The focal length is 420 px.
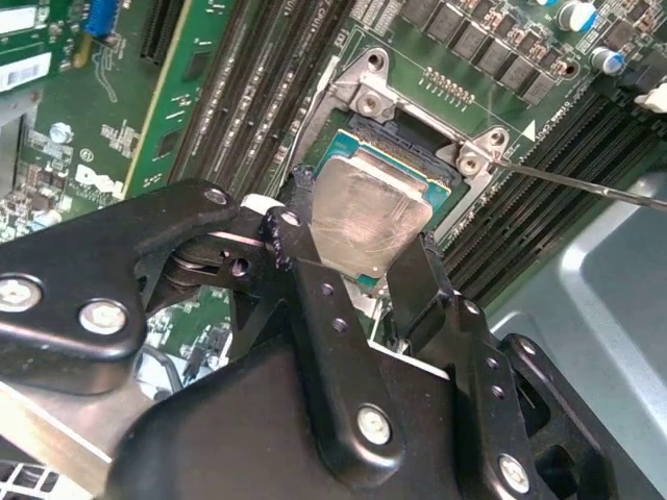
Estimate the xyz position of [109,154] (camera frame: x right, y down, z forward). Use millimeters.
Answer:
(-90, -38, 166)

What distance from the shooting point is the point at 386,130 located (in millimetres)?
156

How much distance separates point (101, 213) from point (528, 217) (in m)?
0.164

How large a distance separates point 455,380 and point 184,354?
186 millimetres

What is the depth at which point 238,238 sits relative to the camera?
10.3cm

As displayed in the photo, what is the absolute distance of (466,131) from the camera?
158 millimetres

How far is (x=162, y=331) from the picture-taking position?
0.739 ft

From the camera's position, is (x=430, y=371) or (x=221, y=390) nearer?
(x=221, y=390)

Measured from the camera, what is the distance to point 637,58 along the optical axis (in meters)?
0.139

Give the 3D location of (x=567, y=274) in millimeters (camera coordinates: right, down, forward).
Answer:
(106, 12, 185)

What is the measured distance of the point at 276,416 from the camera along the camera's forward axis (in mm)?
63

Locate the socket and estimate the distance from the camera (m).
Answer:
[402,136], 0.158 m

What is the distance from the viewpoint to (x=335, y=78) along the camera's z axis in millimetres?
147

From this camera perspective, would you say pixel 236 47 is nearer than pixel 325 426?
No

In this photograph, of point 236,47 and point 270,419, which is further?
point 236,47

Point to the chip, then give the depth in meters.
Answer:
(369,215), 0.144 meters

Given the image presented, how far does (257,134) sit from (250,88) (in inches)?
0.69

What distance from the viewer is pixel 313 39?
140 millimetres
